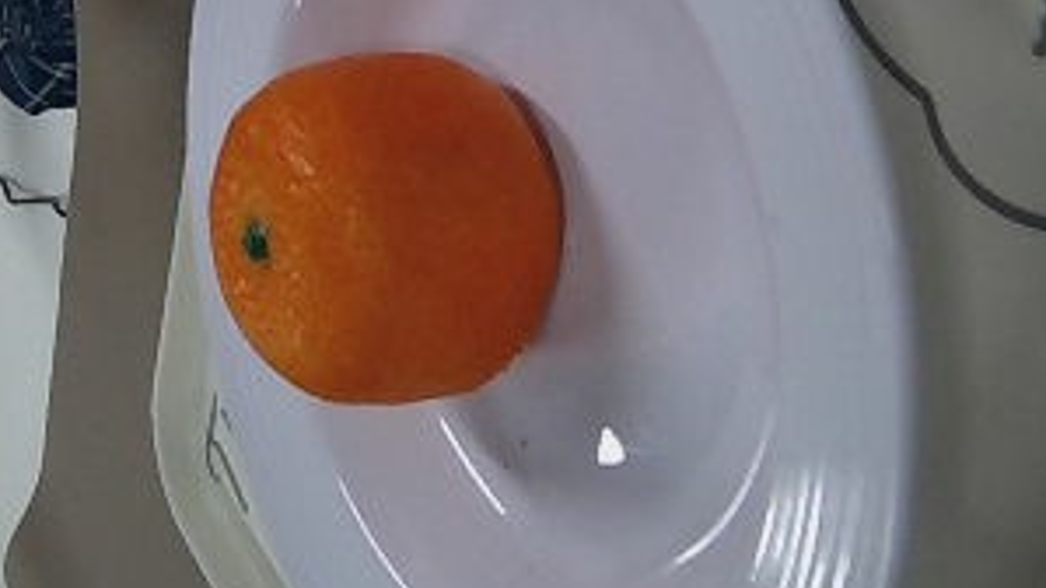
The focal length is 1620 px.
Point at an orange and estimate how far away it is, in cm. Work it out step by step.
Pixel: (383, 194)
Endpoints: (211, 227), (561, 227)
Size in the image = 561 - 211 = 350 px
Actual size ≈ 6.9 cm
Distance = focal length * actual size / size in the image = 1620 * 6.9 / 350 = 31.9 cm
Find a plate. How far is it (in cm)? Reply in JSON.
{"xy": [592, 579], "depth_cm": 32.1}
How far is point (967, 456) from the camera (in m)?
0.240
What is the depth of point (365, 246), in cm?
29.5
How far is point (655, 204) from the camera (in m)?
0.294
